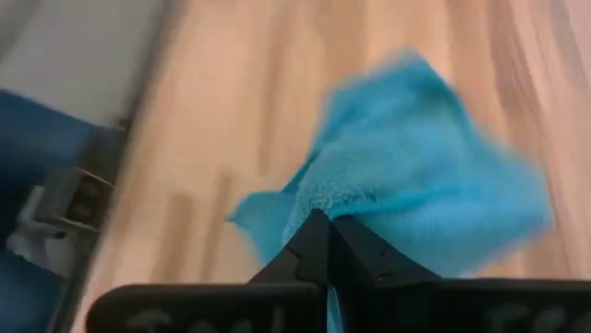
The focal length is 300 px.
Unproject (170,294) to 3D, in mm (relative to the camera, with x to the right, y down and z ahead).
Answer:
(-14, 15, 34)

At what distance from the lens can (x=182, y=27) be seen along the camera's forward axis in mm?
353

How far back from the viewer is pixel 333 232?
0.283 ft

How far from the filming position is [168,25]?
35.4cm

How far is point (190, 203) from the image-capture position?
0.273m

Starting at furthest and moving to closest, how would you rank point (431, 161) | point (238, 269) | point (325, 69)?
1. point (325, 69)
2. point (238, 269)
3. point (431, 161)

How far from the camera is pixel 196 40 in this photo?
344mm

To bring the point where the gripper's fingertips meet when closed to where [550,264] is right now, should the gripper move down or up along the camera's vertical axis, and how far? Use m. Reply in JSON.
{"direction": "down", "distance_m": 0.059}

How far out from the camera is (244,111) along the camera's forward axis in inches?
12.01

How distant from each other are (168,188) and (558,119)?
37.6 centimetres

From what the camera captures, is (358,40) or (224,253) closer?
(224,253)

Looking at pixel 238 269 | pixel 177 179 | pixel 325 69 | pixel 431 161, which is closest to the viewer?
pixel 431 161

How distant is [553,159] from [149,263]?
372 millimetres

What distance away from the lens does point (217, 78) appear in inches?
12.69

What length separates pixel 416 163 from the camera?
0.416 ft

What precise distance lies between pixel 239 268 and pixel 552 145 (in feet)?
1.001

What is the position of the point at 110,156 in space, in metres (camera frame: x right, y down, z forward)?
(-0.177, -0.011, 0.284)

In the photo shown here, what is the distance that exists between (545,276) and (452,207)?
0.599ft

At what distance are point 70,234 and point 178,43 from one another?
22.7cm

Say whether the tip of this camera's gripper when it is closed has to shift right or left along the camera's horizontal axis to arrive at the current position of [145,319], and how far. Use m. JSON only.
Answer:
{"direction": "left", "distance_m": 0.028}

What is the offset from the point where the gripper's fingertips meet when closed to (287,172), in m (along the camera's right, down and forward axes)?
(-0.018, -0.014, 0.169)

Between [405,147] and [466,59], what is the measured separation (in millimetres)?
250

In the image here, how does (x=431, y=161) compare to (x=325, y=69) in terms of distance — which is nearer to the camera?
(x=431, y=161)

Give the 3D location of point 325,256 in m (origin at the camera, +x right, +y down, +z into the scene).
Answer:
(0.007, 0.021, 0.069)

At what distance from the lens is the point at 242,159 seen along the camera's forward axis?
0.286 meters

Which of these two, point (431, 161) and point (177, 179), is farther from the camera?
point (177, 179)

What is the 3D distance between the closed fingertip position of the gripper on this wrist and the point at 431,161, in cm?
5.8
